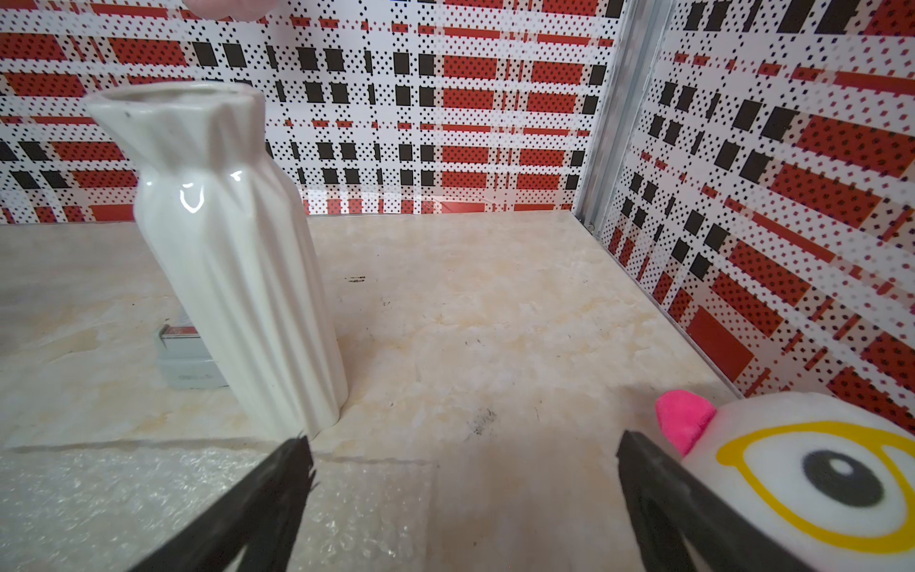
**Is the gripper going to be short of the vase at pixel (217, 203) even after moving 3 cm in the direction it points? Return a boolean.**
true

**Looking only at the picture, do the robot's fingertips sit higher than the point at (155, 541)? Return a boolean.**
true

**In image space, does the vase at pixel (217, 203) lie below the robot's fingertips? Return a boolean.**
false

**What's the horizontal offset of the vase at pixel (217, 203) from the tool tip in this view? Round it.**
9 cm to the left

